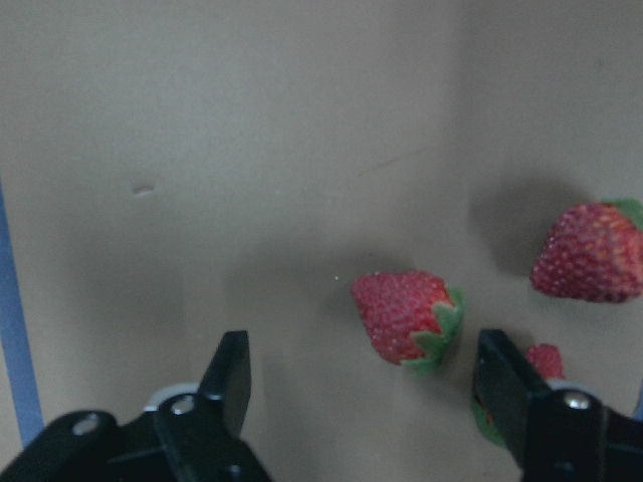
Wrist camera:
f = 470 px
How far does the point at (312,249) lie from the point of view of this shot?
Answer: 6.2 inches
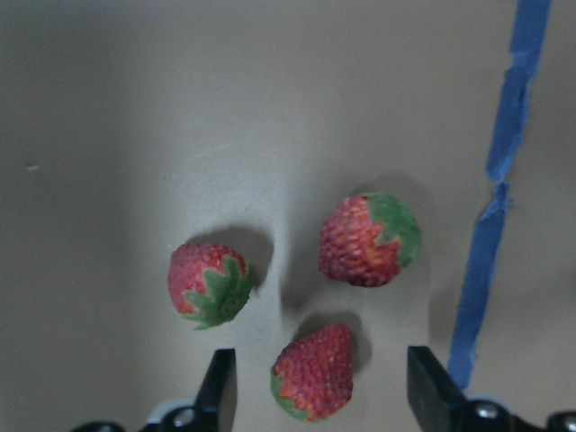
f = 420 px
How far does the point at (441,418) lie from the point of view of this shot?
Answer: 4.7 inches
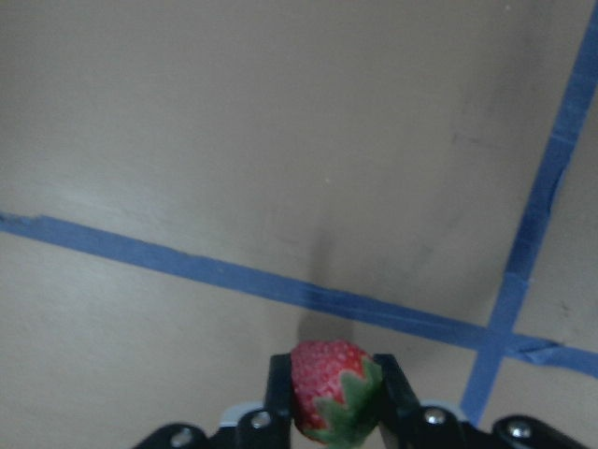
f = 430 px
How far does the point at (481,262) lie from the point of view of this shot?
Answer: 6.2 inches
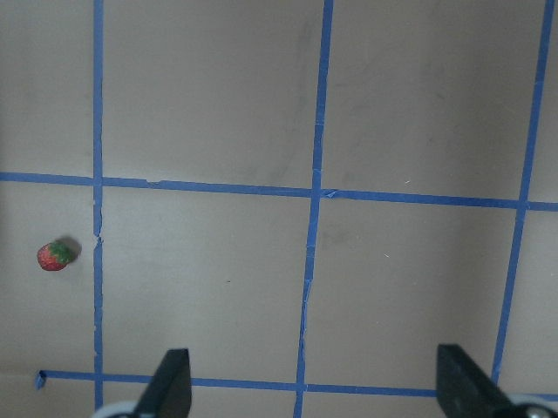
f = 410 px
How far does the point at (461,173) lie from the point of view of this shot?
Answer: 17.9 inches
